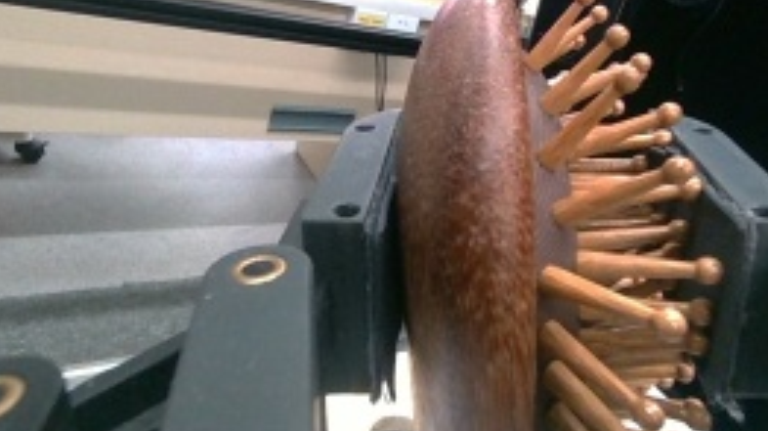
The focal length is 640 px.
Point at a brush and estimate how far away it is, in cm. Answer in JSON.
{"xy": [479, 259], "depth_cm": 7.4}
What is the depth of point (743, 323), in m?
0.081
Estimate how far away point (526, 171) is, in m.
0.080
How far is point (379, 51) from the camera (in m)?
1.143
